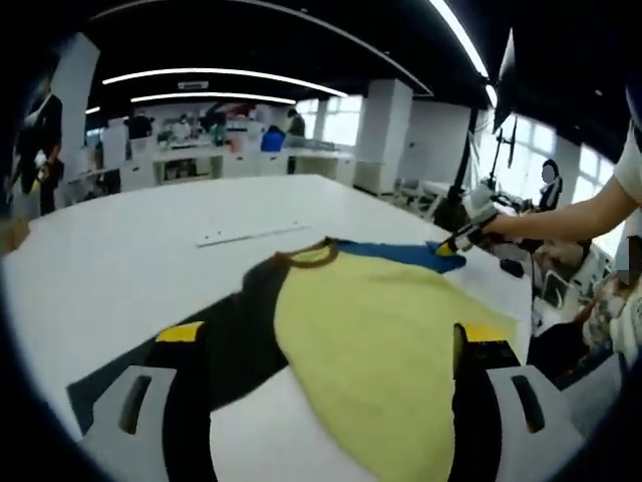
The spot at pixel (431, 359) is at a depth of 8.7 inches.
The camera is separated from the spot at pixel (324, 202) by 29.8 inches.
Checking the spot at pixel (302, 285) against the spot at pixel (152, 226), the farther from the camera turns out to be the spot at pixel (152, 226).
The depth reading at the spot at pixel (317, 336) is 9.7 inches.
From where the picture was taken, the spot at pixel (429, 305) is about 12.6 inches away.
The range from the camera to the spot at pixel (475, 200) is 14.6 inches.
